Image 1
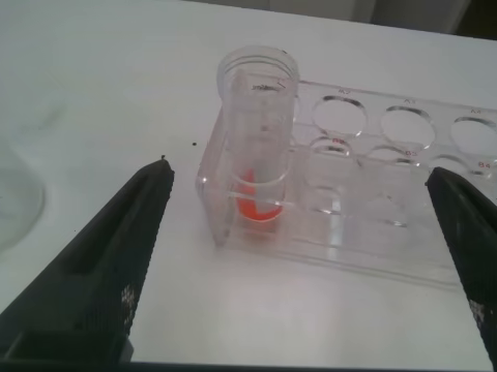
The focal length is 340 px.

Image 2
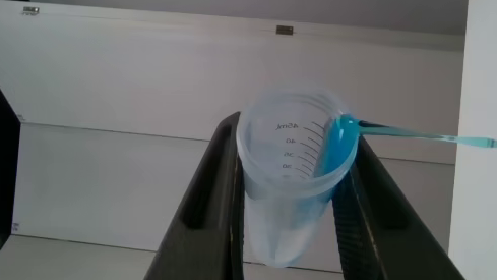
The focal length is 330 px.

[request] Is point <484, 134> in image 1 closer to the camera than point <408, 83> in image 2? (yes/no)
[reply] yes
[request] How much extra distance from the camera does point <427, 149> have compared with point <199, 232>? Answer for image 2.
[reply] approximately 94.7 cm
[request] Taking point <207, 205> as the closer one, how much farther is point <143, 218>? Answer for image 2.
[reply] approximately 106.8 cm
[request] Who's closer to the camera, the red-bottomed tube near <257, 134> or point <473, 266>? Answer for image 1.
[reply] point <473, 266>
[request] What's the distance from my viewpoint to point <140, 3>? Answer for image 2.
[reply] approximately 106.7 cm
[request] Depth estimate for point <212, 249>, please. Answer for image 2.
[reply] approximately 7.2 cm
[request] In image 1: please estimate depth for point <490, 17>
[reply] approximately 137.4 cm
